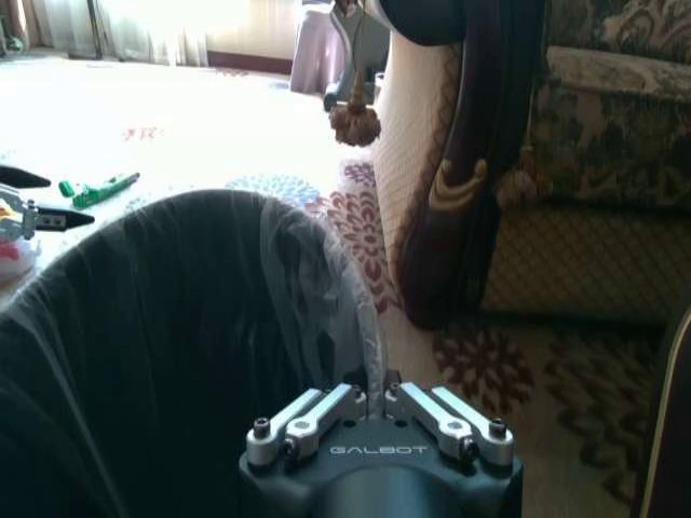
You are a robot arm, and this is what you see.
Which of the two, the point at 348,332 or the point at 339,25, is further from the camera?
Answer: The point at 339,25
How far is the point at 94,65 from where the picture was taken?
Answer: 250 cm
Is the point at 186,155 in front of the point at 533,391, as seen from the camera? Yes or no?
Answer: No
whether the point at 325,256 is farther from the viewer than the point at 544,232
Yes or no?
Answer: No
I'd like to know the distance between the point at 325,256 and the point at 186,155.
Answer: 142 cm
How far apart are the point at 339,25 and the point at 348,332 in real space, point to point?
Answer: 226 cm
Work out how far the point at 544,232 is from the point at 533,391.
Answer: 24 cm
